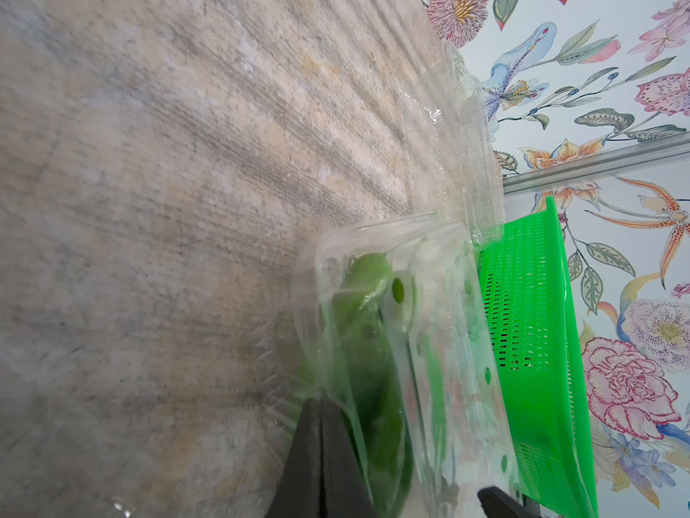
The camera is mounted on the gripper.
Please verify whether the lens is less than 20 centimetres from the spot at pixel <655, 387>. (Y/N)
N.

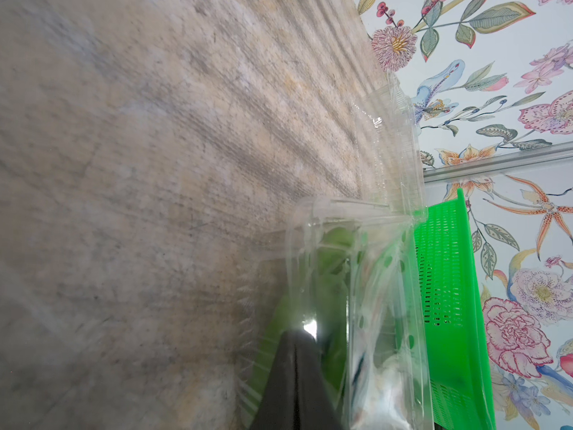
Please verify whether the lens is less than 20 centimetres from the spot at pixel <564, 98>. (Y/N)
N.

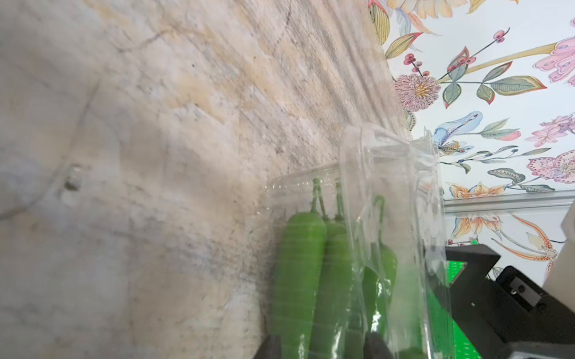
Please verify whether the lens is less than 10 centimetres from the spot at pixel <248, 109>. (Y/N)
N.

